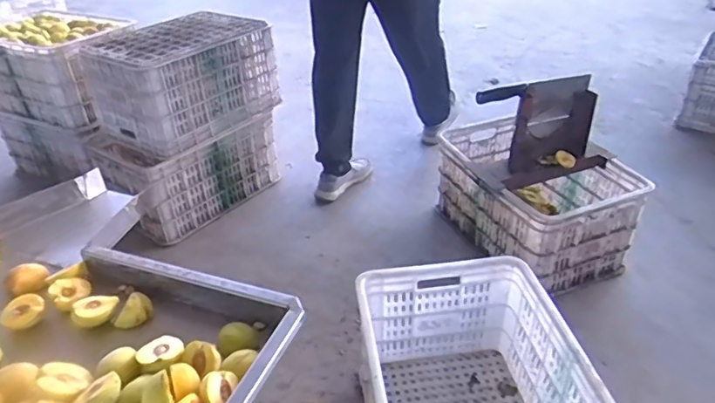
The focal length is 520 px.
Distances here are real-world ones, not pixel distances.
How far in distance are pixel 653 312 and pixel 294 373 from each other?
2.900ft

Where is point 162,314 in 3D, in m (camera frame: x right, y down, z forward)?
(-0.301, 0.174, 0.806)

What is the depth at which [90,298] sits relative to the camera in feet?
2.531

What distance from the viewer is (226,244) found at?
1.531 m

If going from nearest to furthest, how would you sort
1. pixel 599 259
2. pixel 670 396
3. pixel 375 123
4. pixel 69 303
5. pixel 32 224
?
pixel 69 303 < pixel 32 224 < pixel 670 396 < pixel 599 259 < pixel 375 123

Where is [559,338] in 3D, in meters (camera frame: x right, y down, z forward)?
(0.354, 0.241, 0.916)

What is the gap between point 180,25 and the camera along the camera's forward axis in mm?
1621

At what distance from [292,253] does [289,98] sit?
128.3cm

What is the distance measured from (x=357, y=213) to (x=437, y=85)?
498 mm

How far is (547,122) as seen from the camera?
4.362 ft

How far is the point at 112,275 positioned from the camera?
0.802 m

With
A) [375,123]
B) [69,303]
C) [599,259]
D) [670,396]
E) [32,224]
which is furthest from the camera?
[375,123]

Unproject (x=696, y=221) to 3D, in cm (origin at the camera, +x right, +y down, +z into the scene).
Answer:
(95.8, 5.5, 147.6)

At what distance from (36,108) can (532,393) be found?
66.57 inches

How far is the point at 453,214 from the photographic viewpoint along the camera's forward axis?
150.6 centimetres

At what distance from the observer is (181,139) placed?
1473 millimetres

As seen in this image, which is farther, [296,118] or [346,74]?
[296,118]

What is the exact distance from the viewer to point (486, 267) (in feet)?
3.444

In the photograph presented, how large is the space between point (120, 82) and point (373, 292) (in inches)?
35.57

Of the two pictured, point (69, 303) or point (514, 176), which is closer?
point (69, 303)

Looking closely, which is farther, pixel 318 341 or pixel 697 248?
pixel 697 248

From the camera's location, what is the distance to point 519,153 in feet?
4.251

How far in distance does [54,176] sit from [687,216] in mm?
2086
